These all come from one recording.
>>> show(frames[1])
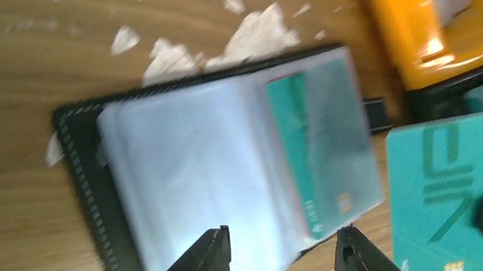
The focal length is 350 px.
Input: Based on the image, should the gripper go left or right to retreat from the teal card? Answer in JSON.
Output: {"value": "left"}
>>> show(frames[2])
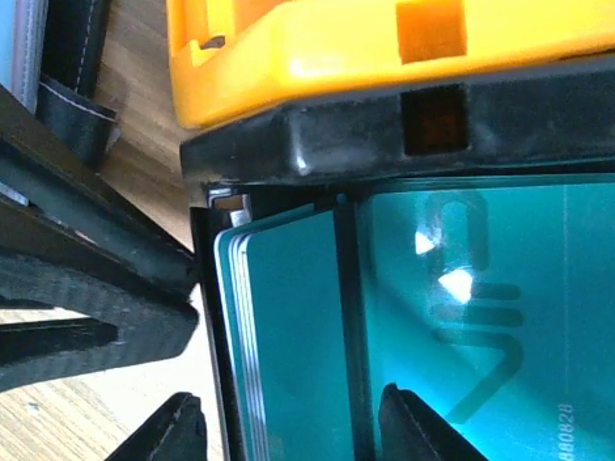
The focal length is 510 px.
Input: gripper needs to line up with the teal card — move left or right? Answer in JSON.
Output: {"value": "right"}
